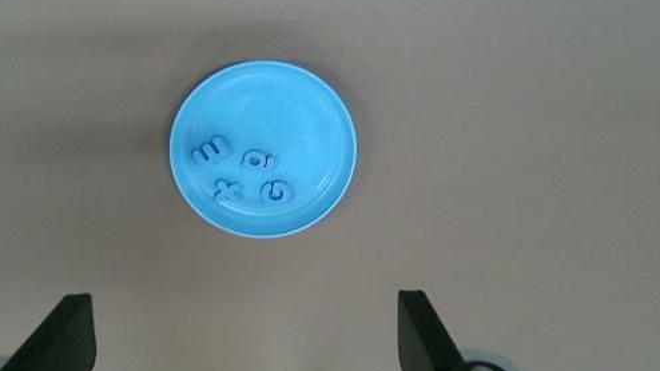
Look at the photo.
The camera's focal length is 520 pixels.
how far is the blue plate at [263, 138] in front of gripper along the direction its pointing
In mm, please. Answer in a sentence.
The gripper's remaining advance to be level with the blue plate at [263, 138] is 403 mm.
